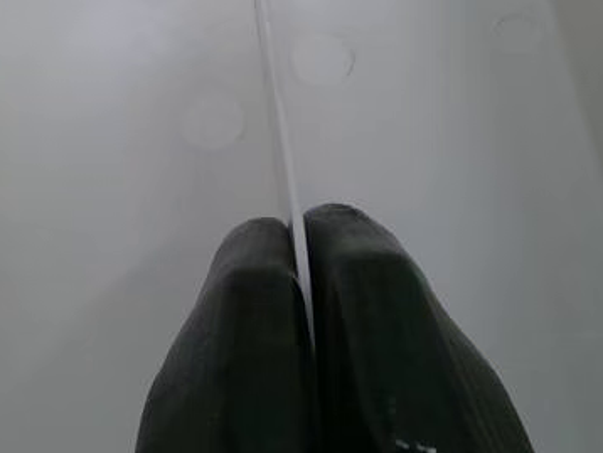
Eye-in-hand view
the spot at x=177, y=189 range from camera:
13.1 centimetres
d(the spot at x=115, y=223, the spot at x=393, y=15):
7.1 centimetres
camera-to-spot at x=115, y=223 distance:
12.8 centimetres
